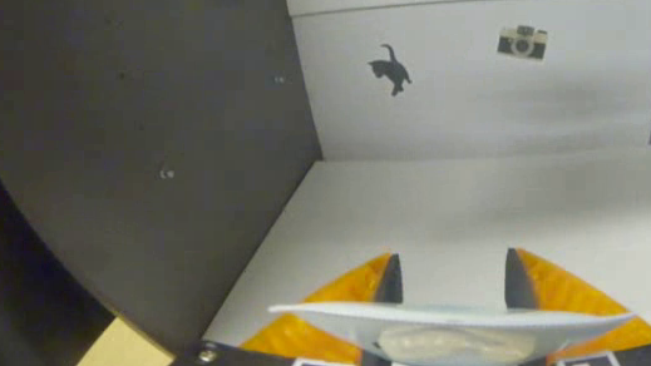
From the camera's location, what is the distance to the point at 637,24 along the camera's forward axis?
24.0 cm

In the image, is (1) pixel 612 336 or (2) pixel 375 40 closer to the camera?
(1) pixel 612 336

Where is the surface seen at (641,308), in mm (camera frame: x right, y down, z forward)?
(162, 94, 172)

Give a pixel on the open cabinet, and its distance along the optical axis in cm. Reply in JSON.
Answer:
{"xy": [118, 41], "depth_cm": 18.5}

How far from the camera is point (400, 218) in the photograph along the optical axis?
12.04 inches

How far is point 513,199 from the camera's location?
0.940 ft

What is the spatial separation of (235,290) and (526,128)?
28.8 cm

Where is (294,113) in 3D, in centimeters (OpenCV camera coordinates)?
(-3.0, -7.0, 36.9)

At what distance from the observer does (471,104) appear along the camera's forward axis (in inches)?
13.34

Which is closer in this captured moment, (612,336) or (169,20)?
(612,336)

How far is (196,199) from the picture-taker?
0.25 metres

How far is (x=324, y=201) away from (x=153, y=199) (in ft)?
0.52

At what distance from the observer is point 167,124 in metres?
0.23

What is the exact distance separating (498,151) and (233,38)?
258 millimetres

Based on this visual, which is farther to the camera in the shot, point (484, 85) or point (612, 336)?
point (484, 85)

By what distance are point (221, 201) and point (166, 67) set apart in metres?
0.10

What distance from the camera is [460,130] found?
358mm

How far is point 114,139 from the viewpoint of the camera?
0.19 meters
